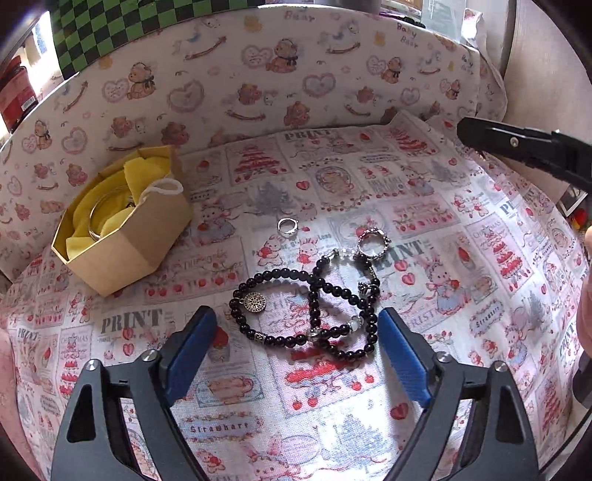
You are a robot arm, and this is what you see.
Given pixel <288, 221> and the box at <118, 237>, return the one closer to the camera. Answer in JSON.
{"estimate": "box at <118, 237>"}
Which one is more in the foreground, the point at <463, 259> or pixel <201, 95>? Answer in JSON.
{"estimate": "point at <463, 259>"}
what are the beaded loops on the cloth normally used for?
they're worn around the wrist as jewellery.
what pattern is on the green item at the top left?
green and black checks
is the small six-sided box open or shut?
open
